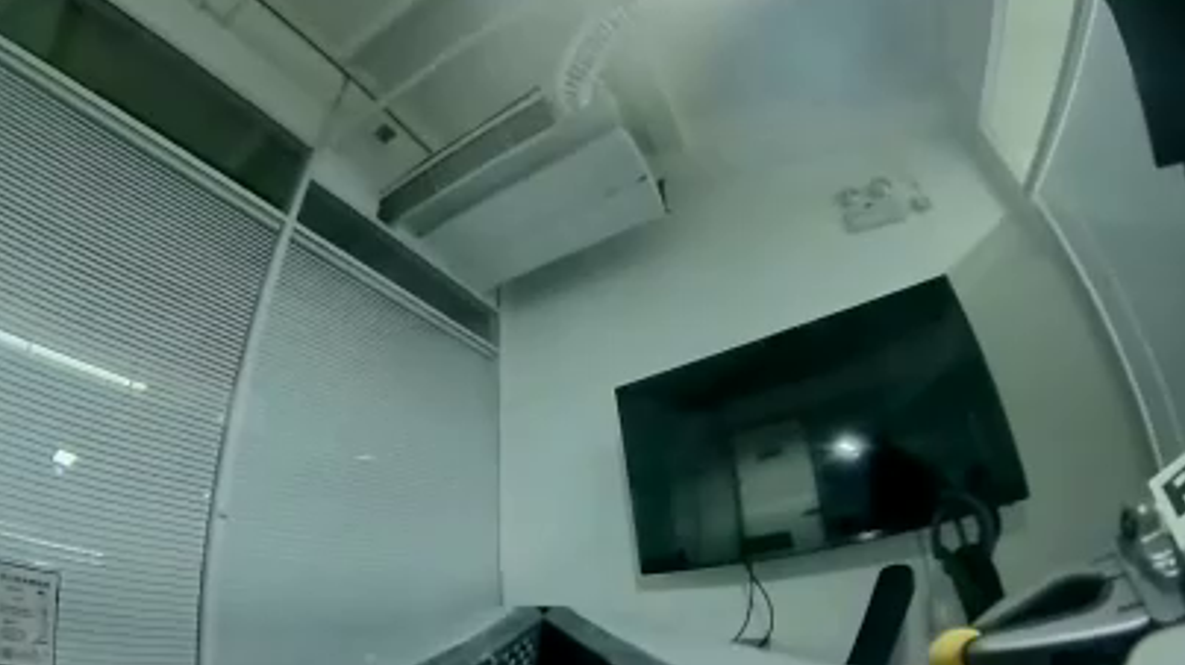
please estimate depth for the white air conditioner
73.7 in
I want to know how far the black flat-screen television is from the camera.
47.9 in
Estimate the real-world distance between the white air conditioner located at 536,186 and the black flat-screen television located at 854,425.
61.4 in
